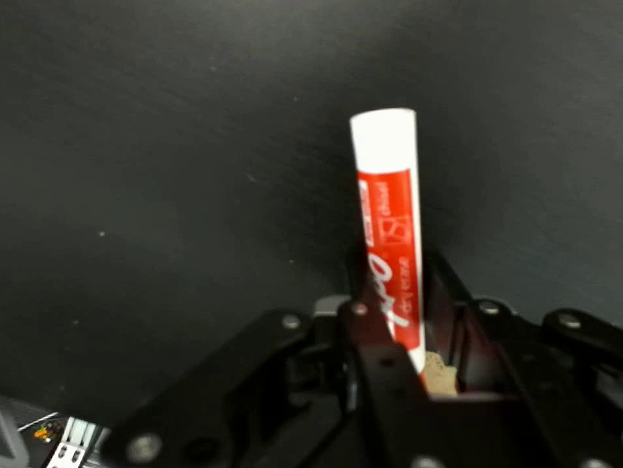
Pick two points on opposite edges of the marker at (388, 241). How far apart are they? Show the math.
Real size ≈ 1.7 cm
Edge pixels: (366, 243), (420, 240)
Size in the image = √((420 - 366)² + (243 - 240)²) = 54 px
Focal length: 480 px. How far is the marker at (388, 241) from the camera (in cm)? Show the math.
Depth = focal length × real size / size in the image = 480 × 1.7 / 54 = 15.1 cm
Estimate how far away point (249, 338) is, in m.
0.11
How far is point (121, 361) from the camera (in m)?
0.19
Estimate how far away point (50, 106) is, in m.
0.15
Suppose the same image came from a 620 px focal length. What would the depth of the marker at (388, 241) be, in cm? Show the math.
Depth = focal length × real size / size in the image = 620 × 1.7 / 54 = 19.5 cm
